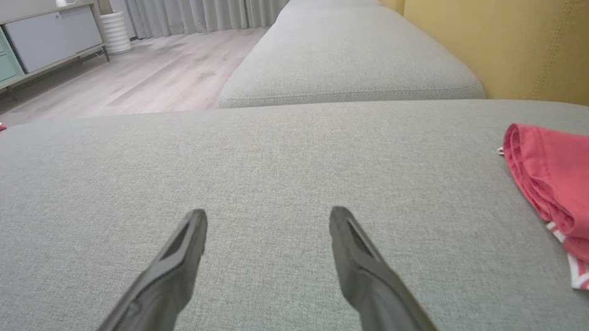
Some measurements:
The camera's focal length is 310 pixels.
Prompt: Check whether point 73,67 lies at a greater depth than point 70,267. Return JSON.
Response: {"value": true}

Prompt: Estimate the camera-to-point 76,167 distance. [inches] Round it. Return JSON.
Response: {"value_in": 13}

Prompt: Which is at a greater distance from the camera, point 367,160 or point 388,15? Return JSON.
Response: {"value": "point 388,15"}

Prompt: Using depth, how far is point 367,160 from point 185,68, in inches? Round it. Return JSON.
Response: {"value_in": 91}

